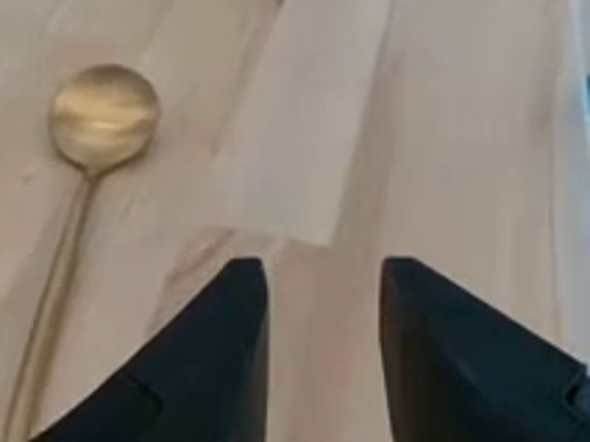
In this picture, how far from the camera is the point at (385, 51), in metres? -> 0.368
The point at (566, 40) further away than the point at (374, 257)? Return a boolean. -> true
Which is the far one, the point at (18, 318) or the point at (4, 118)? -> point at (4, 118)
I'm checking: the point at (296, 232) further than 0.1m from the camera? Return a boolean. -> true
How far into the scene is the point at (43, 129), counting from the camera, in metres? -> 0.326
